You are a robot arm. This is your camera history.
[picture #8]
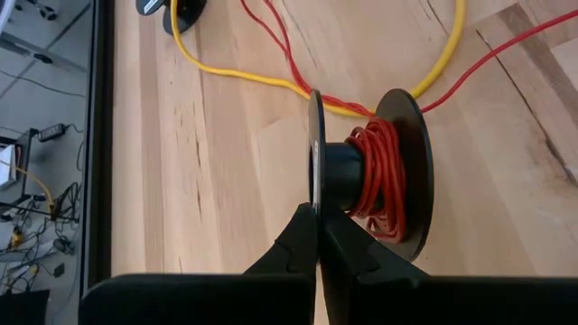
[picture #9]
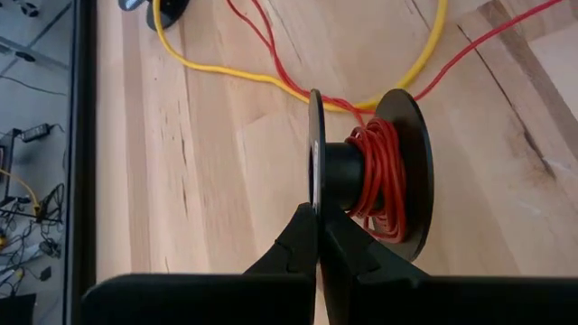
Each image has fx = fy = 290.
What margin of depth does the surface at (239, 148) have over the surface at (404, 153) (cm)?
About 11.0 centimeters further away.
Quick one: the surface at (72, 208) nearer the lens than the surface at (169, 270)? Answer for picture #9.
No.
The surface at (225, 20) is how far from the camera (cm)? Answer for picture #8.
Roughly 26.6 centimeters from the viewpoint.
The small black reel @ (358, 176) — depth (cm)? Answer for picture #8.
Close to 10.6 centimeters.
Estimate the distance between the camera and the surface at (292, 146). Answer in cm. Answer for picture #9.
It's 19.3 centimeters away.
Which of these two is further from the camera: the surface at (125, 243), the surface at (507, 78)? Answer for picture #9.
The surface at (125, 243) is deeper.
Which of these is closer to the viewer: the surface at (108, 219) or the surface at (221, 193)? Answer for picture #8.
Should be the surface at (221, 193).
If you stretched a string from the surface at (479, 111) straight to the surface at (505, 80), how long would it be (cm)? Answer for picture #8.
I'd say 1.9 centimeters.
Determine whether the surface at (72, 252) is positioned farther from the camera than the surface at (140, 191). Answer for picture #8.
Yes.
